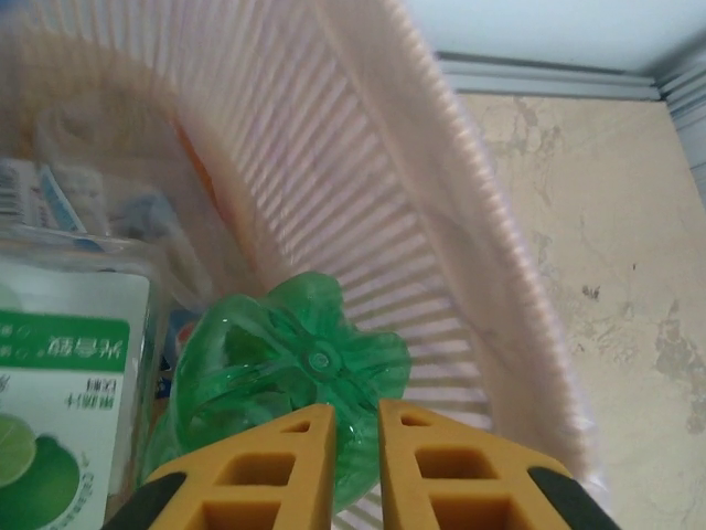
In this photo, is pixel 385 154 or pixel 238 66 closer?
pixel 385 154

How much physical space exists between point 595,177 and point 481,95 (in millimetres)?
202

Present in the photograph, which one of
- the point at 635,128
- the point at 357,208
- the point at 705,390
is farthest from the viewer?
the point at 635,128

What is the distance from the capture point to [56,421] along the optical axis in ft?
0.406

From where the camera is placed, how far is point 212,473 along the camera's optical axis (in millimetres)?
64

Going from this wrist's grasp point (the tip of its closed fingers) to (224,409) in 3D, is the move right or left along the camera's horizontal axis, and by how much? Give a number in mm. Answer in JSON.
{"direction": "left", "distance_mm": 34}

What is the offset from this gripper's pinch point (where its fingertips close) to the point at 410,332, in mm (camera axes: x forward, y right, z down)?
(21, 16, -15)

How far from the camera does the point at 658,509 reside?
0.488 meters

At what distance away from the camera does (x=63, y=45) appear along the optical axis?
161mm

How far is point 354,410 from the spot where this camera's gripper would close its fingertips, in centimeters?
1.6

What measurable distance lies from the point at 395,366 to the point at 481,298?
0.109ft

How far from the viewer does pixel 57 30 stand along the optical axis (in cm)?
15.6

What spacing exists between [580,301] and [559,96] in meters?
0.294

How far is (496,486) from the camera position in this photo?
0.191 ft

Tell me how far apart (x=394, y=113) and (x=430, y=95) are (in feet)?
0.037

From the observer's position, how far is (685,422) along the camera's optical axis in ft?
1.777

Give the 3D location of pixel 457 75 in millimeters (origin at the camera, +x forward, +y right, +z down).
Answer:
(537, 136, -234)

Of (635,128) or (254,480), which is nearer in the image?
(254,480)

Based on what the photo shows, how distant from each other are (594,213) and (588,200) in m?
0.019

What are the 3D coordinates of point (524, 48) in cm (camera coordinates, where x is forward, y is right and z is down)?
(62.0, 25.6, -31.2)

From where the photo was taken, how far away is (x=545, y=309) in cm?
8.4

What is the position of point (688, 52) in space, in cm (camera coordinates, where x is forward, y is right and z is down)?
(71.8, 57.4, -35.3)

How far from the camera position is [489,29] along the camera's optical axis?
0.563 metres

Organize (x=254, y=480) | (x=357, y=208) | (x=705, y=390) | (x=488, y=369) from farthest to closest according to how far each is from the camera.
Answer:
(x=705, y=390)
(x=357, y=208)
(x=488, y=369)
(x=254, y=480)

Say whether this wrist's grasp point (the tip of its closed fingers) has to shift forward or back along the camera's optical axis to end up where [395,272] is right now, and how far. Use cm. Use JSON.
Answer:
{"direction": "forward", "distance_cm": 2.1}

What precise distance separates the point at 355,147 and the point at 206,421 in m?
0.082

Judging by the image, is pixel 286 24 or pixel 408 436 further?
pixel 286 24
